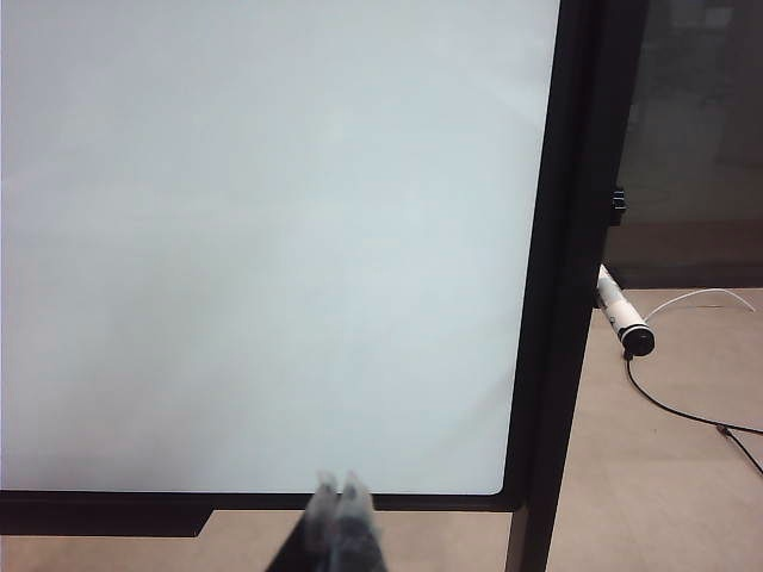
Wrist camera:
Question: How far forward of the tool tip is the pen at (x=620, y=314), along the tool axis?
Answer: roughly 18 cm

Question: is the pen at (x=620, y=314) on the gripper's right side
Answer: yes

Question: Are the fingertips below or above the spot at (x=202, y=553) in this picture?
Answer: above

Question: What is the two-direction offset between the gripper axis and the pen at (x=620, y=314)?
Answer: right 13 cm, down 9 cm

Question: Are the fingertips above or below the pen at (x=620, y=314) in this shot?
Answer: below

